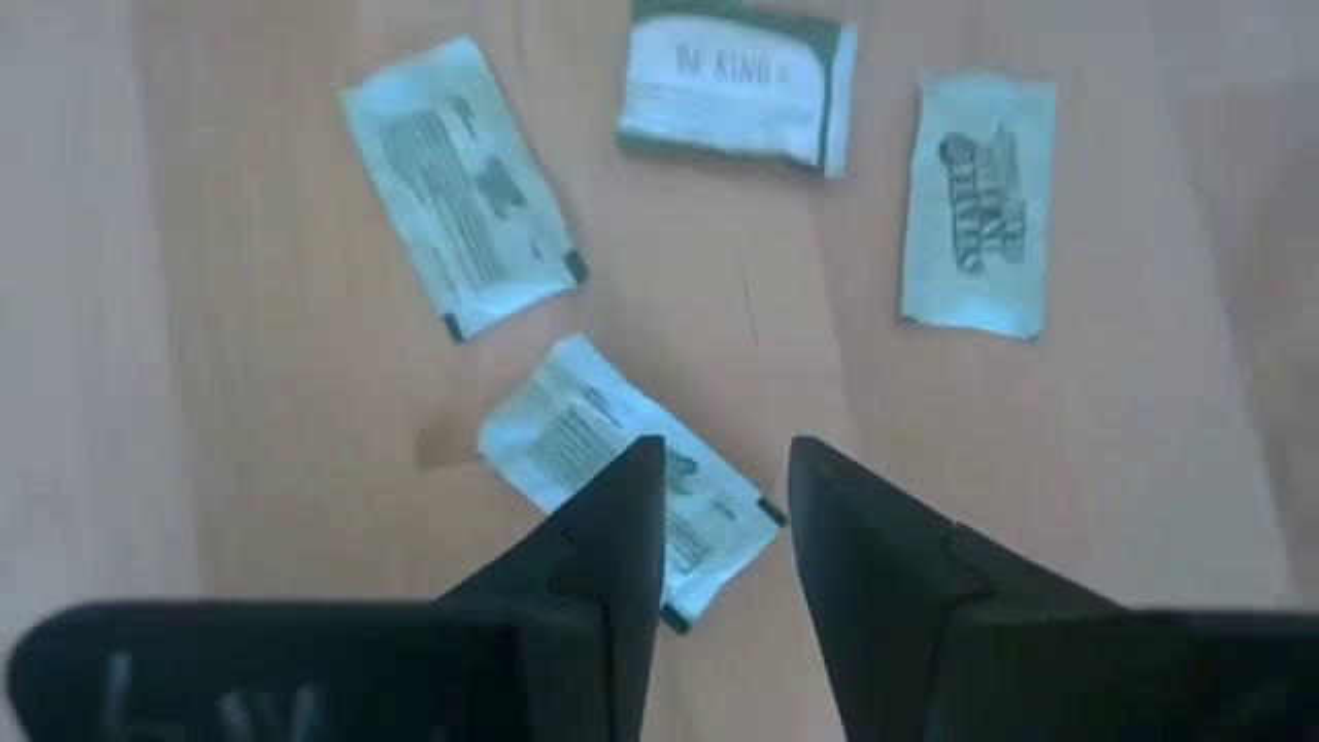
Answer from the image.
**Question:** What's the Truvia packet at column 450, row 161's width?
a. 3.4 centimeters
b. 2.2 centimeters
**Answer:** a

**Question:** Looking at this photo, what's the depth of the green packet at column 738, row 71?
a. 8.8 centimeters
b. 15.2 centimeters
**Answer:** b

**Question:** How long is the Truvia packet at column 450, row 161, as best you can tell?
a. 3.1 centimeters
b. 0.8 centimeters
c. 6.2 centimeters
d. 1.5 centimeters
**Answer:** c

**Question:** Estimate the camera's range to the Truvia packet at column 450, row 161.
a. 55.2 centimeters
b. 7.5 centimeters
c. 14.6 centimeters
d. 28.4 centimeters
**Answer:** c

**Question:** What's the 3D distance the Truvia packet at column 450, row 161 to the green packet at column 738, row 71?
a. 19.9 centimeters
b. 6.8 centimeters
c. 34.2 centimeters
d. 11.6 centimeters
**Answer:** b

